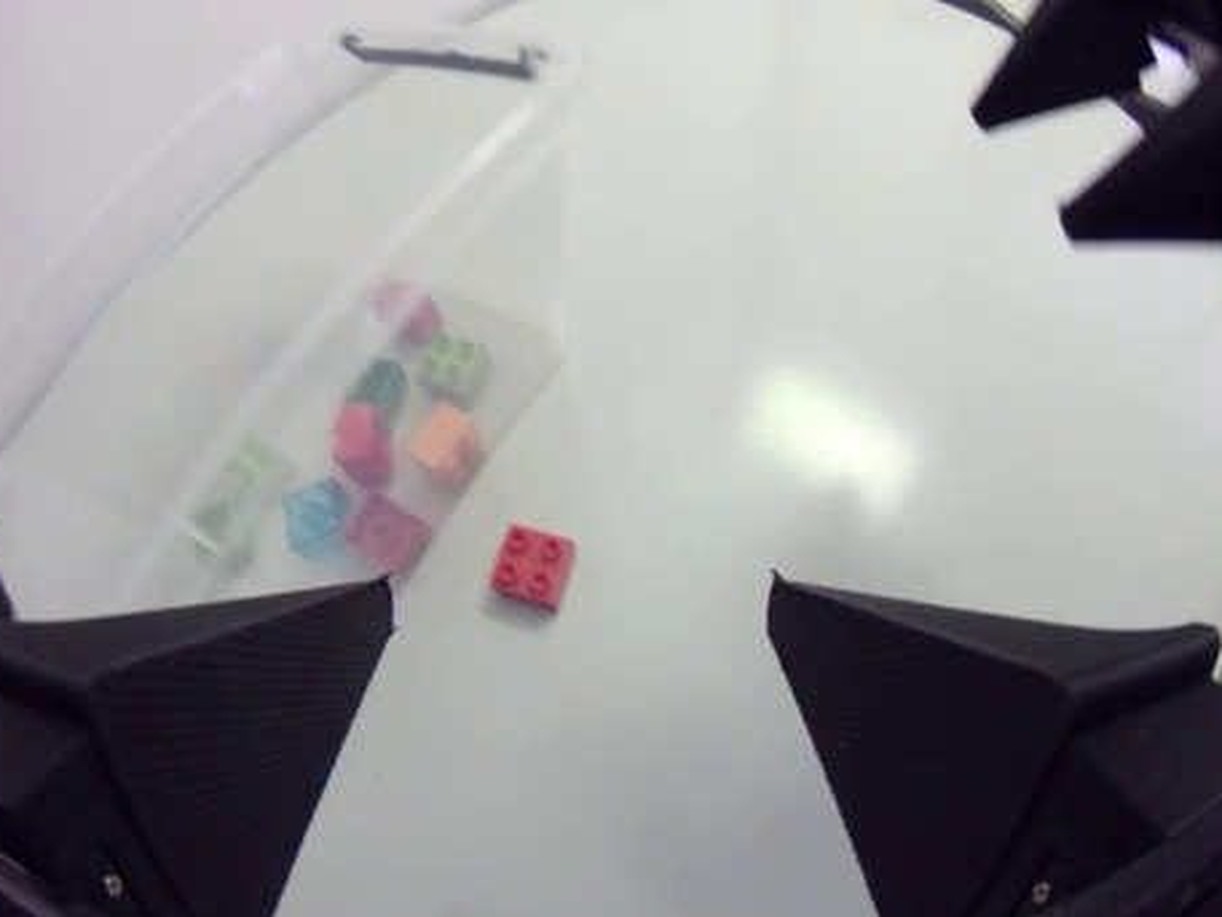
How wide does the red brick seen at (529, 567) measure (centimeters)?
3 cm
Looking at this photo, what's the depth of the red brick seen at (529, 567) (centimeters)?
27 cm
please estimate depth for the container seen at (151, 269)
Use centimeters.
23 cm
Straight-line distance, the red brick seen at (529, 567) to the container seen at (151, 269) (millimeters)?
230 mm
